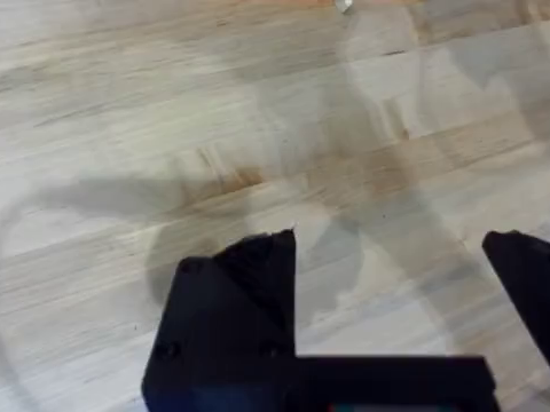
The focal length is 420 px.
I'm trying to tell which is farther from the camera, the spot at <325, 192> or the spot at <68, 319>.

The spot at <325, 192>

Depth of the spot at <298, 139> from the viewer? Report lengths in cm.

Approx. 39.3 centimetres

Checking: how far is the spot at <449, 113> from the spot at <338, 100>? Report lengths in cm.

Approx. 13.2 centimetres

Which of the two, the spot at <338, 100> or the spot at <88, 375>, is further from the camera?

The spot at <338, 100>

what depth is the spot at <162, 90> at
Report lengths in cm.

Approx. 36.1 centimetres

Kindly provide the distance between the spot at <162, 90> and the spot at <298, 139>. Report lengths in cm.

Approx. 12.7 centimetres

What depth would a depth sensor at the camera report for the spot at <449, 113>? Report lengths in cm.

Approx. 44.3 centimetres

I need the actual distance from the spot at <88, 375> to the spot at <68, 319>, not the on-screen one. Report lengths in cm.

Approx. 4.7 centimetres

